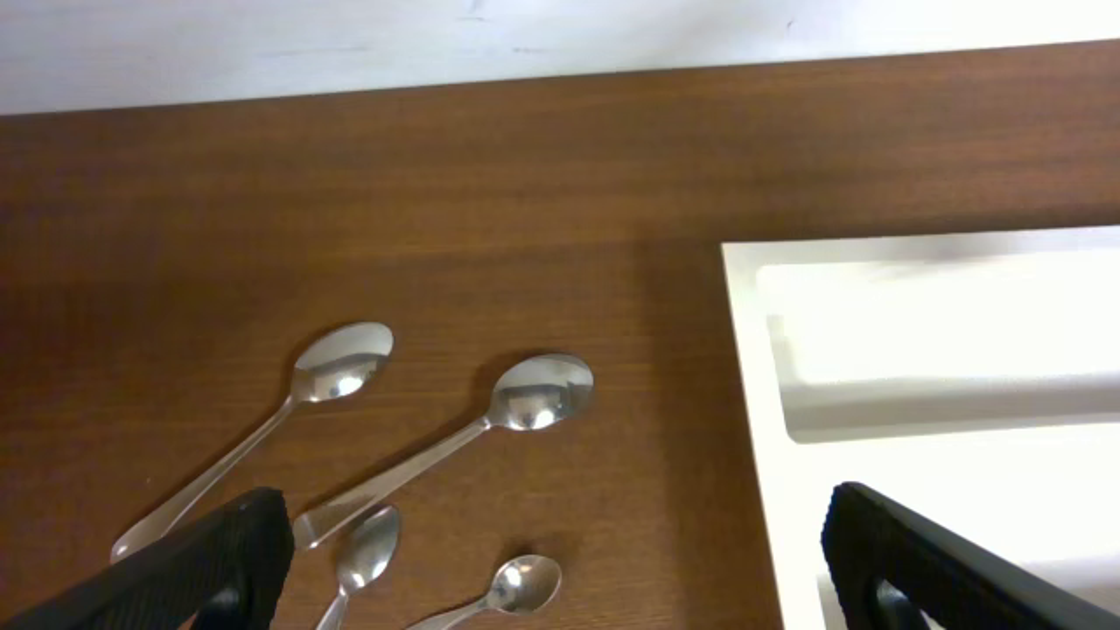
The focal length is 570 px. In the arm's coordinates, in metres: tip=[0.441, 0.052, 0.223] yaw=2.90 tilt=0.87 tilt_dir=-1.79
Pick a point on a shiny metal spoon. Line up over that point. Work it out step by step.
Shiny metal spoon: pixel (371, 543)
Spot straight below the gripper: (569, 551)
Offset right in the image ≈ -0.107 m
Offset up in the image ≈ 0.003 m
Image right, in the arm's axes = (cos(yaw), sin(yaw)) = (cos(2.90), sin(2.90)) = (-0.971, 0.239)
Image up, in the arm's axes = (-sin(yaw), cos(yaw)) = (-0.239, -0.971)
Move = offset right × image right + offset up × image up = -0.107 × (-0.971, 0.239) + 0.003 × (-0.239, -0.971) = (0.103, -0.028) m
Target = tip + move = (0.441, 0.052) + (0.103, -0.028) = (0.544, 0.024) m
Distance to move = √(0.103² + (-0.028)²) = 0.107 m
Already lined up (within 0.02 m)? 0.107 ≥ 0.02, so no
